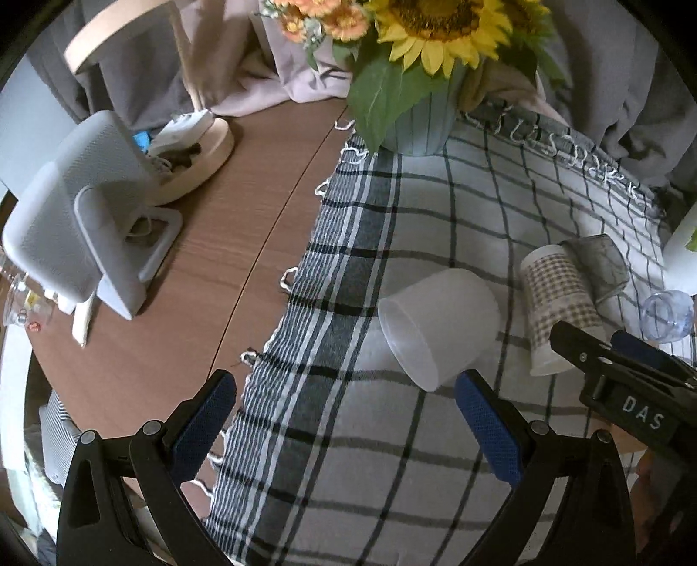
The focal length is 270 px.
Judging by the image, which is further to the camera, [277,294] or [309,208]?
[309,208]

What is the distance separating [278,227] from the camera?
0.867 ft

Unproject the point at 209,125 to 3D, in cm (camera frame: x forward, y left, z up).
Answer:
(31.9, 21.5, 26.8)

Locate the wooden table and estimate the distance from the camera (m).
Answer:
(226, 244), 0.263 m

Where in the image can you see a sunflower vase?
(419, 126)

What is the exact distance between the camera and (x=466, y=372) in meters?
0.101

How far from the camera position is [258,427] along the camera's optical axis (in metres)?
0.185

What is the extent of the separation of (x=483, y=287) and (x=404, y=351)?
7.3 centimetres

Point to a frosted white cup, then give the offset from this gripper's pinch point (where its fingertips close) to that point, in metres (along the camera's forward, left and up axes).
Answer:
(434,323), offset (0.013, -0.050, 0.019)

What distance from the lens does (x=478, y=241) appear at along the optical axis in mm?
236

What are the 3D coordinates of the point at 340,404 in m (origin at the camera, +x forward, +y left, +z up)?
(0.189, 0.004, -0.082)

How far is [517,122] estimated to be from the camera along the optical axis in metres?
0.286

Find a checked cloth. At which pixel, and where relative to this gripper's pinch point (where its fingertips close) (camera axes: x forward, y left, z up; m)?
(392, 478), offset (0.033, -0.035, -0.102)

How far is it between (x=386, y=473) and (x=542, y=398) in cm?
14.7

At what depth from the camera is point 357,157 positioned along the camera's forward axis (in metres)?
0.293

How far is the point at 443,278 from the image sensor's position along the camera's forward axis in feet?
0.534

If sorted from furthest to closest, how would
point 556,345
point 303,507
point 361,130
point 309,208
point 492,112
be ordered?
point 492,112, point 309,208, point 361,130, point 303,507, point 556,345

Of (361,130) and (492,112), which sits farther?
(492,112)

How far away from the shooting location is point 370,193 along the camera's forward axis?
0.266 meters

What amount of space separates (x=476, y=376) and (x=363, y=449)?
12.0cm

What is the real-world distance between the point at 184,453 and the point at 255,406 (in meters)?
0.139
